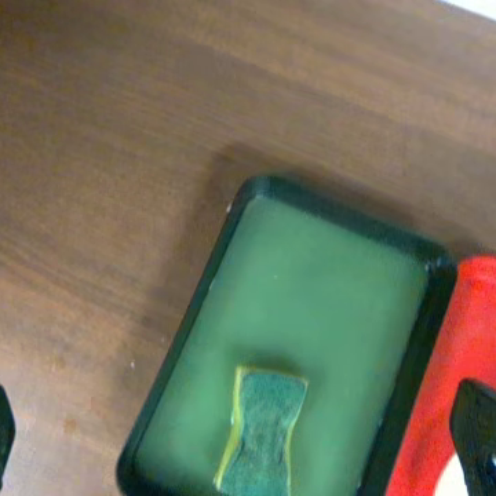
Is the gripper located right or left of the sponge in the camera view? Format: JSON Answer: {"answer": "left"}
Would the gripper's fingertips be past the sponge after a 47 centimetres push forward? Format: JSON Answer: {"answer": true}
